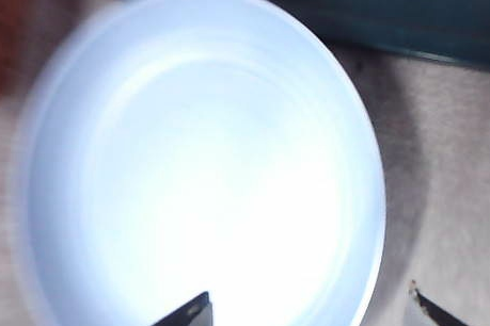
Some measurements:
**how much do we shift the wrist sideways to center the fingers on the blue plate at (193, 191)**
2.3 in left

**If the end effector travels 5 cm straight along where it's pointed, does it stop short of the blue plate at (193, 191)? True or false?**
true

